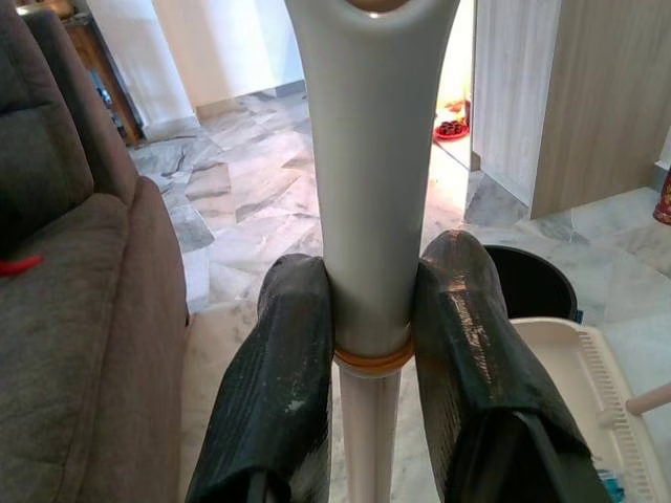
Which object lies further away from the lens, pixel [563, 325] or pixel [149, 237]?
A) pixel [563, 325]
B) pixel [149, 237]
B
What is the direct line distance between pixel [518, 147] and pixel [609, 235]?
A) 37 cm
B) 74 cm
A
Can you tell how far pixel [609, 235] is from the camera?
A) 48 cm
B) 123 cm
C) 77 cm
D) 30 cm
B
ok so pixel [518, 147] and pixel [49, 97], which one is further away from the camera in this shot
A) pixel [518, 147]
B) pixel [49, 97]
A
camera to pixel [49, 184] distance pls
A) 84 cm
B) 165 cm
A
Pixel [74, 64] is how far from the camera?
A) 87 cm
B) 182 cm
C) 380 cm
A
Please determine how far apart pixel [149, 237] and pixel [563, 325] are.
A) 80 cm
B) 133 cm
A
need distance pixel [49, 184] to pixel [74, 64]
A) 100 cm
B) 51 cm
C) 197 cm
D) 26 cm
D
